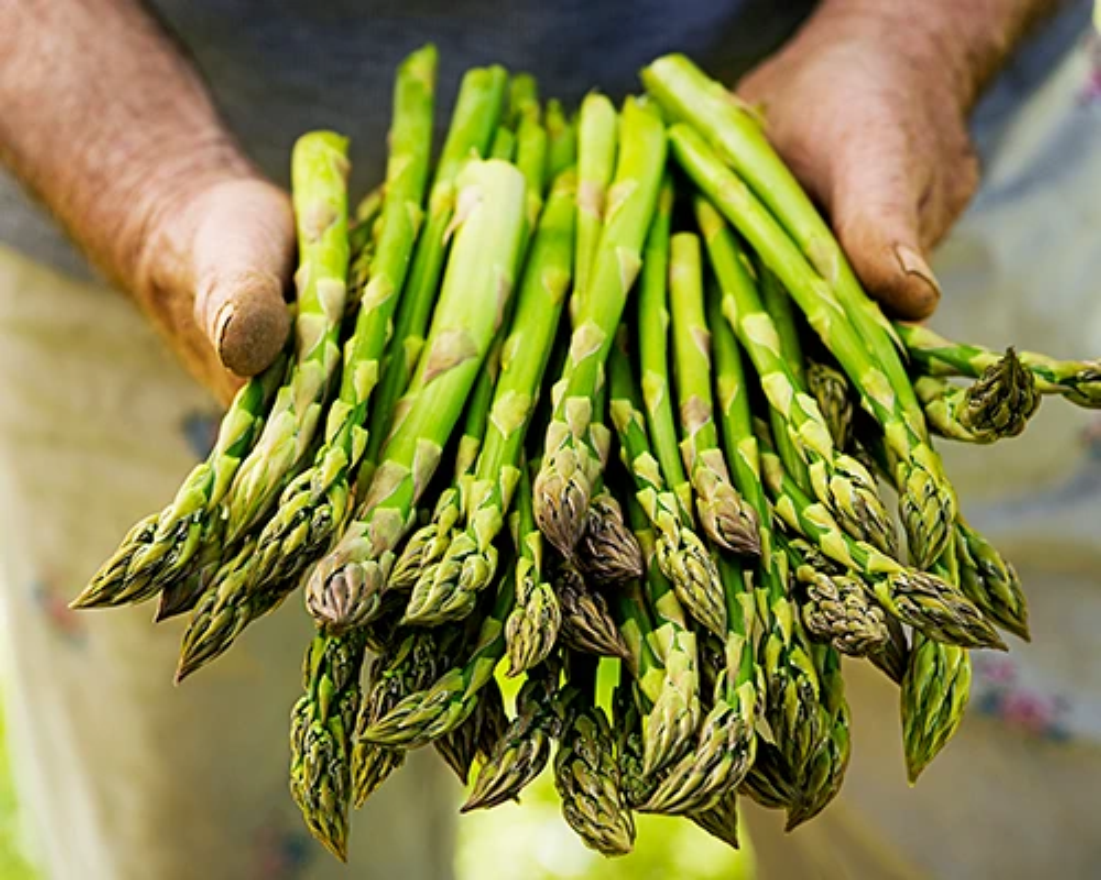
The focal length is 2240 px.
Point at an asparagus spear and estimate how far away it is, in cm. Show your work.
Position in the image: (364, 350)
Edges: (293, 579), (434, 51)
Span in the image = √((434 − 293)² + (579 − 51)²) = 547 px
Actual span ≈ 16.0 cm
Distance = focal length × actual span / span in the image = 2240 × 16.0 / 547 = 65.5 cm
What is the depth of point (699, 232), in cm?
73.8
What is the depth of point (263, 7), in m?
0.89
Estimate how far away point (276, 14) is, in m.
0.89
